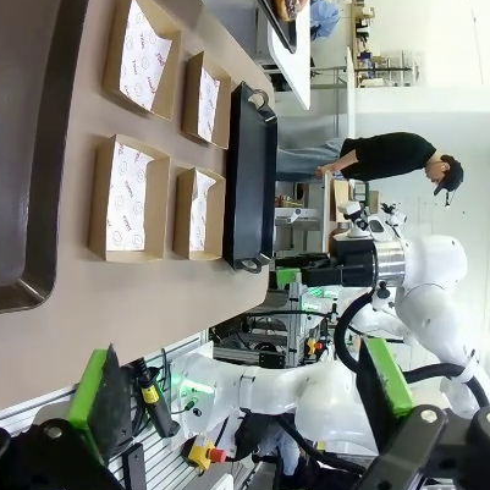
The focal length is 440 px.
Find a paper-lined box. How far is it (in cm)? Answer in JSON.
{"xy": [128, 210], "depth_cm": 55.7}
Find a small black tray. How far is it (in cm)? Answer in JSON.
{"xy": [259, 125], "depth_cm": 106.2}
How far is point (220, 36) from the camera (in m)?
0.823
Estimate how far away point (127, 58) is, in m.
0.531
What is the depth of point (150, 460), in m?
0.850
